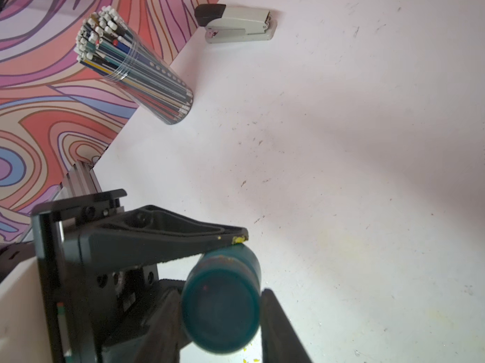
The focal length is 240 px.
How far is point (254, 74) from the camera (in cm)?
40.6
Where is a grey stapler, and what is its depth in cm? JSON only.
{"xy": [235, 23], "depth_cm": 41.4}
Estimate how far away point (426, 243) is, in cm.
23.5
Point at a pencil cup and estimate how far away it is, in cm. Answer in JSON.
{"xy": [135, 69], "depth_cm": 36.4}
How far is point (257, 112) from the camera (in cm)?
38.0
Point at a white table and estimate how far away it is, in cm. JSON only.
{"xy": [370, 142], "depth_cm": 28.6}
